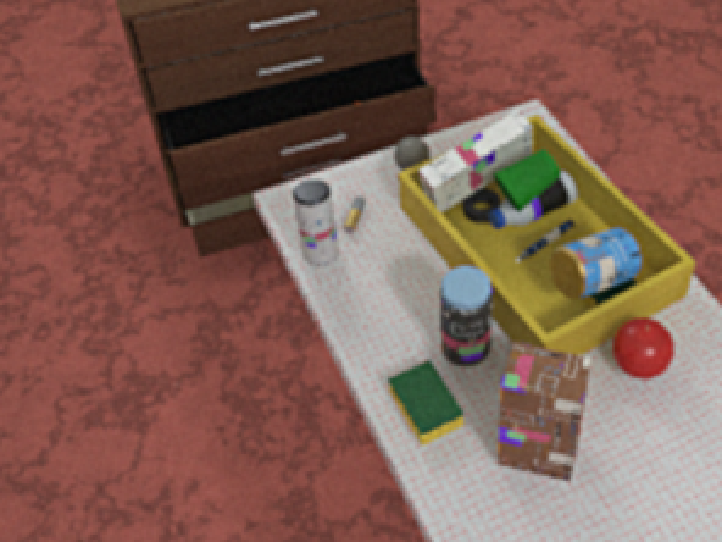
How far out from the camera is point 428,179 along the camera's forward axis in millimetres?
1423

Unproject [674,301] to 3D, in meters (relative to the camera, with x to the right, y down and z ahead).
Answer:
(0.448, 0.046, 1.372)

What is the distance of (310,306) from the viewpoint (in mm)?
1431

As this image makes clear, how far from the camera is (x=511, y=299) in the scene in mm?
1311

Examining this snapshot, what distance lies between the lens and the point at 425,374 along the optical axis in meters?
1.298

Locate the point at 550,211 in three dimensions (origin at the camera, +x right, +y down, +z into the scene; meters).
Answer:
(0.289, -0.090, 1.482)

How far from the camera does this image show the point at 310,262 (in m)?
1.473

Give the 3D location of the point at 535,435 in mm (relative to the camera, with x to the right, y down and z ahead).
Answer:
(206, 194, 1160)

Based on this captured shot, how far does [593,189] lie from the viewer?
1.472m

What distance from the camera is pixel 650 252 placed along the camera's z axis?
1403mm

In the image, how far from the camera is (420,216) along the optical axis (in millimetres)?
1475

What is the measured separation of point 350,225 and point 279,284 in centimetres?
115.4

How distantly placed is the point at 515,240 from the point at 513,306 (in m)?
0.200

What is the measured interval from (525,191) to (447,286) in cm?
24.0

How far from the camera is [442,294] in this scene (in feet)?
4.123
